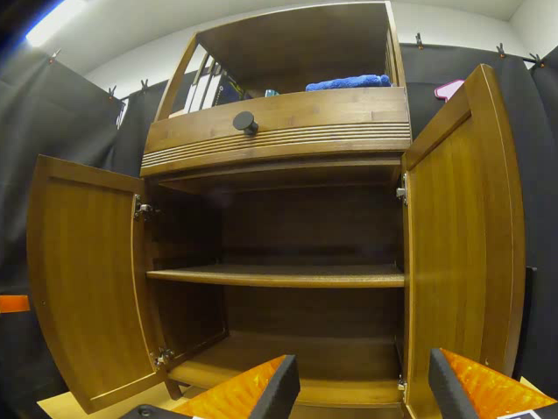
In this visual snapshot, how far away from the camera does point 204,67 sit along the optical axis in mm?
853

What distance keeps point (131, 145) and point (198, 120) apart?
881 millimetres

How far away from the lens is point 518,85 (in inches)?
29.83

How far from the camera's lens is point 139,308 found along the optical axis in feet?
1.745

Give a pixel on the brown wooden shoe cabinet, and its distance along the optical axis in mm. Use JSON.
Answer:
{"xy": [276, 133], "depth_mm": 512}

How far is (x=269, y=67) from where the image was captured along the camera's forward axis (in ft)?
3.134

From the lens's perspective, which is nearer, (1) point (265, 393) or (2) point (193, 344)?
(1) point (265, 393)

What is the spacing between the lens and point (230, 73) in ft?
3.273

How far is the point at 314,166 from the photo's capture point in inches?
19.32

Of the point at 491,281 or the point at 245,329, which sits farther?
the point at 245,329

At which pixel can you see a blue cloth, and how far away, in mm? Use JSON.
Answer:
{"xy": [348, 82], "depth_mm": 527}

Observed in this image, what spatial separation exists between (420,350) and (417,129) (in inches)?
33.00

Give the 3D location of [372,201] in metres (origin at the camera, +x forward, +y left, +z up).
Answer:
(0.772, -0.267, 0.030)

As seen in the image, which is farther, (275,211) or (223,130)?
(275,211)

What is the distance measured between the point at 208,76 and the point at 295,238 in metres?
0.609

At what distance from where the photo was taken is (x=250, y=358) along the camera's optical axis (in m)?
0.660

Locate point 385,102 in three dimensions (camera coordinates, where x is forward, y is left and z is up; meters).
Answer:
(0.461, -0.183, 0.230)

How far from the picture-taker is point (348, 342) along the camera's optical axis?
74.0 centimetres

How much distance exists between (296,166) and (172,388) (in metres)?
0.670

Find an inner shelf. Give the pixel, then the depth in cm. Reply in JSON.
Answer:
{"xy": [276, 275], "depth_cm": 52.4}
